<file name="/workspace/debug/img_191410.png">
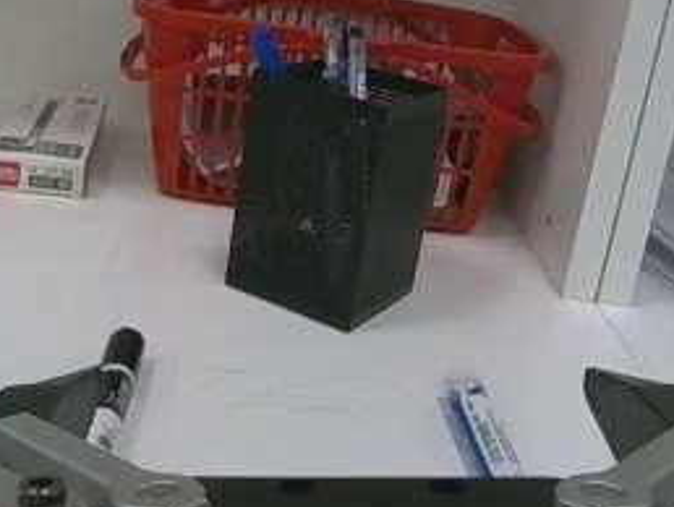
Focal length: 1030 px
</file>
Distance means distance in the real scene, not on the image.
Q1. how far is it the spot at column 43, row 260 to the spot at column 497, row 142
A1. 261 mm

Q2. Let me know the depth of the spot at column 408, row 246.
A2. 508 mm

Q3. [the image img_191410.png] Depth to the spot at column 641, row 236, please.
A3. 542 mm

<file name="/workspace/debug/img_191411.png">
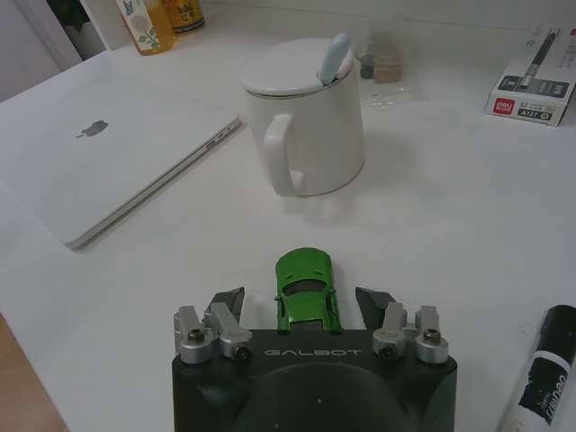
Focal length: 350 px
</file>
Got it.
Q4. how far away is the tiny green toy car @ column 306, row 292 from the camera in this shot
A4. 209 mm

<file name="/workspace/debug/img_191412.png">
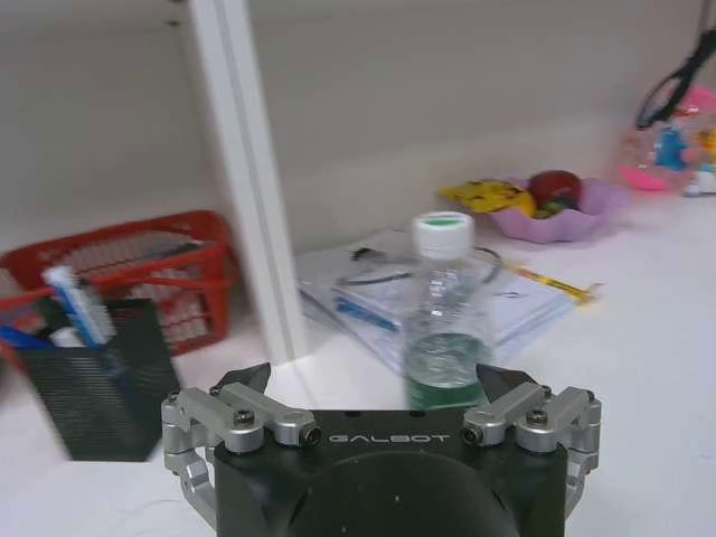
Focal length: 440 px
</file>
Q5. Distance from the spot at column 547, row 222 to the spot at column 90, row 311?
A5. 536 mm

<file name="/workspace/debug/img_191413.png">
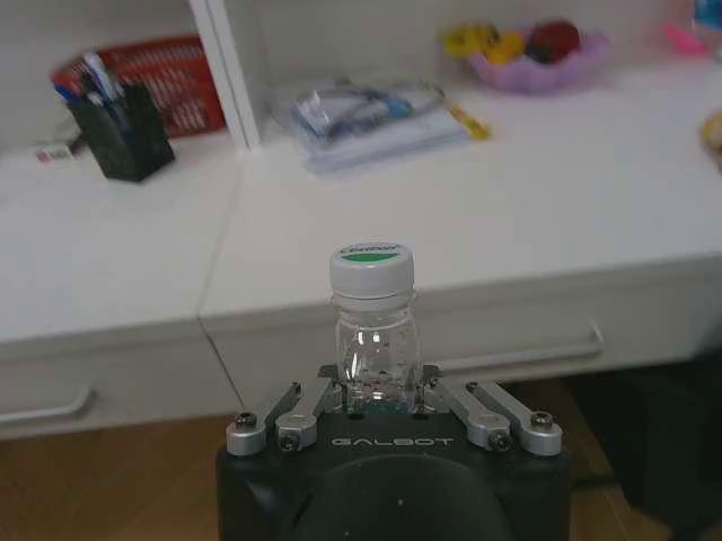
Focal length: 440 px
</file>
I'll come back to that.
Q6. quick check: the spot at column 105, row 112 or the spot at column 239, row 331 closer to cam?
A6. the spot at column 239, row 331

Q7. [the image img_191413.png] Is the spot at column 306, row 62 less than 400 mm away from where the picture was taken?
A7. no

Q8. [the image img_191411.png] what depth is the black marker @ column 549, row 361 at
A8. 167 mm

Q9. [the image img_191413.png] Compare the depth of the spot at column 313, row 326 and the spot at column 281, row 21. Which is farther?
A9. the spot at column 281, row 21

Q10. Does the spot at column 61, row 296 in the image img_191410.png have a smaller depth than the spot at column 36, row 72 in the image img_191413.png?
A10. yes

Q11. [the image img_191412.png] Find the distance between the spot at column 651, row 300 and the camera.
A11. 467 mm

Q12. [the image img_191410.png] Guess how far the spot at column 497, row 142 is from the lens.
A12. 587 mm

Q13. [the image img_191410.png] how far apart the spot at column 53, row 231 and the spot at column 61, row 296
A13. 76 mm

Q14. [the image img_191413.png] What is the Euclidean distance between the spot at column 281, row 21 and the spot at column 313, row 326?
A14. 579 mm

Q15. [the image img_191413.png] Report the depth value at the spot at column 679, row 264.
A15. 368 mm

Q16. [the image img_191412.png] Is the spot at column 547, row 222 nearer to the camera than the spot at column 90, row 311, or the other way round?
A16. the spot at column 90, row 311

